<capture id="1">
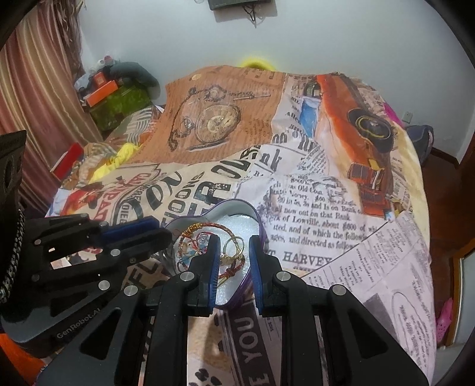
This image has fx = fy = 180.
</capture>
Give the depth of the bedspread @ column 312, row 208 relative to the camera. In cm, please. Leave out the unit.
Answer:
18.7
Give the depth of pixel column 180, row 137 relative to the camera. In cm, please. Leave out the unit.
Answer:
46.6
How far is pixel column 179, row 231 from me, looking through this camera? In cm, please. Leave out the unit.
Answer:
17.9
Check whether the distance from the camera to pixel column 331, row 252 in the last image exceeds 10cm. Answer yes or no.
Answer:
Yes
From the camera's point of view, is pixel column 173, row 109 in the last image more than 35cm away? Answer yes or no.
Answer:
Yes
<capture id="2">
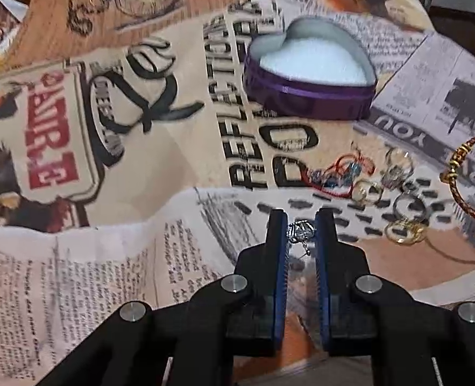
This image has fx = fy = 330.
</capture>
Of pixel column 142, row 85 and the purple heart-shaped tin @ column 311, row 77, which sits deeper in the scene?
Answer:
pixel column 142, row 85
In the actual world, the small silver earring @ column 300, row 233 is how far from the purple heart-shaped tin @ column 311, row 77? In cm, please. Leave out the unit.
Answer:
12.7
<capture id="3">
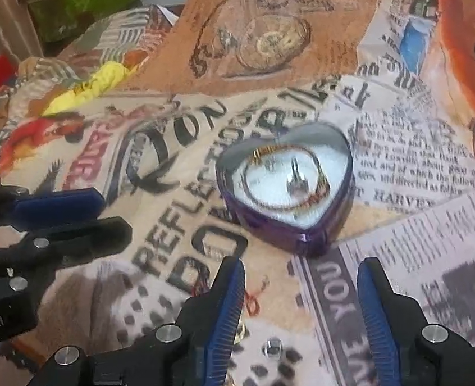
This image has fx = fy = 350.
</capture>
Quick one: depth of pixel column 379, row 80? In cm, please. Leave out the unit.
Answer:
39.5
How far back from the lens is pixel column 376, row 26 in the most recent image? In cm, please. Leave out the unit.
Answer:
48.3
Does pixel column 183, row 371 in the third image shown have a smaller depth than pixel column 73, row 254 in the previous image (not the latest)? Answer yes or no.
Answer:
Yes
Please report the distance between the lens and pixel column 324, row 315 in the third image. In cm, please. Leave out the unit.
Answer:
19.8
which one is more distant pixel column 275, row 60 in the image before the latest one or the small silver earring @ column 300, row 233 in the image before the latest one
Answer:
pixel column 275, row 60 in the image before the latest one
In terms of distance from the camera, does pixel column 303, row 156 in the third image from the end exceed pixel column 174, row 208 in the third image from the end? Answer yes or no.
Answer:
Yes
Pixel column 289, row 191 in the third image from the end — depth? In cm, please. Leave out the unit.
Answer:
20.5
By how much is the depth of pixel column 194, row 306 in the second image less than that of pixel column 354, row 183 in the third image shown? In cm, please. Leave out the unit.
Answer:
18.5
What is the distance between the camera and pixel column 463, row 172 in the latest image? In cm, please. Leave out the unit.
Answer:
24.2
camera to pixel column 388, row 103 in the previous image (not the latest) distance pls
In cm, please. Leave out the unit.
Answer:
25.0
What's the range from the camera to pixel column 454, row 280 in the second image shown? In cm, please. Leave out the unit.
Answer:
14.9
